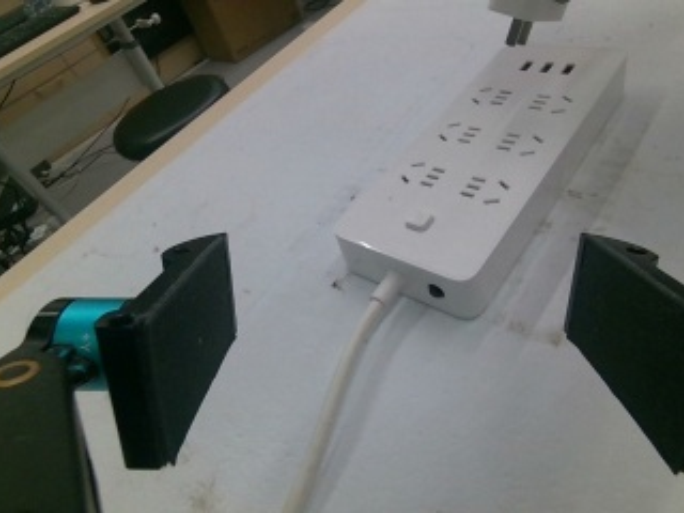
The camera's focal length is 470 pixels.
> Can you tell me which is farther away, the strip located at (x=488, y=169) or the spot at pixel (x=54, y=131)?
the spot at pixel (x=54, y=131)
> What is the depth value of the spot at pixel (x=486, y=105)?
roughly 293 mm
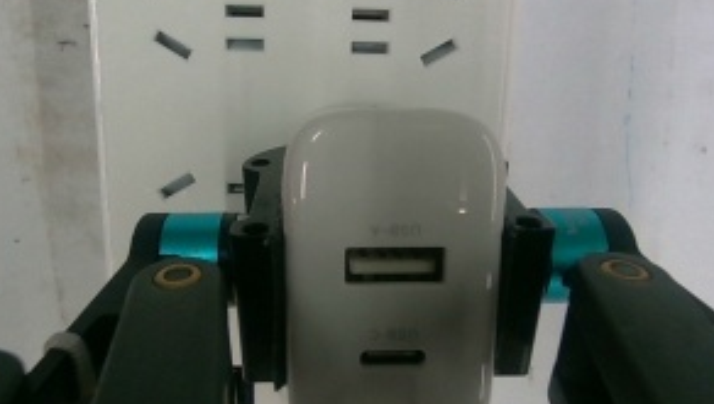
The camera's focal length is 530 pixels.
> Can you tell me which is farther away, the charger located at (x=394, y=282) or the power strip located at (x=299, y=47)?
the power strip
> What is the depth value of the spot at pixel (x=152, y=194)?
roughly 110 mm
